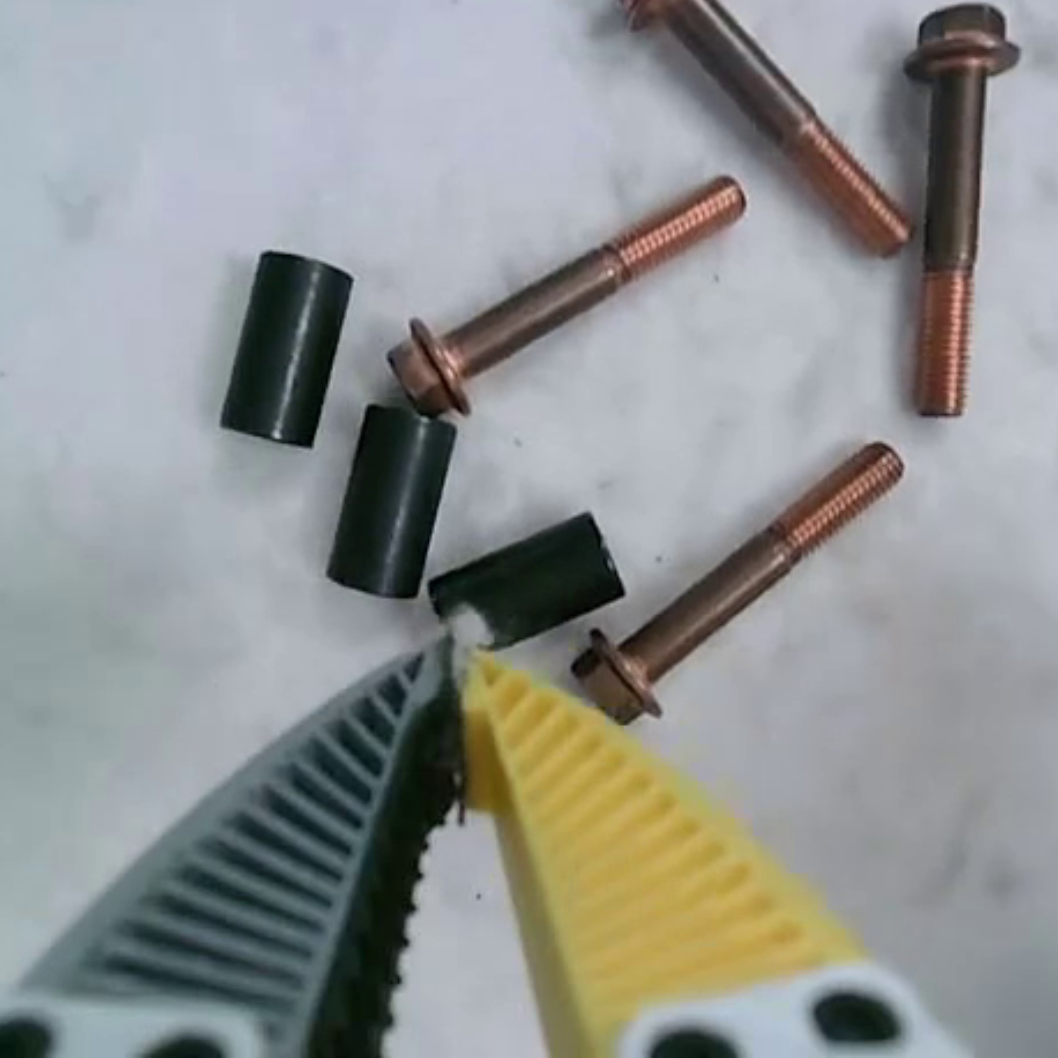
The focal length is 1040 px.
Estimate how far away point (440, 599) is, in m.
0.180
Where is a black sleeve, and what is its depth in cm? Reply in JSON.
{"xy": [527, 580], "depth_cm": 17.5}
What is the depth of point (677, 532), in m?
0.191
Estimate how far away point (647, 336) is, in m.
0.189
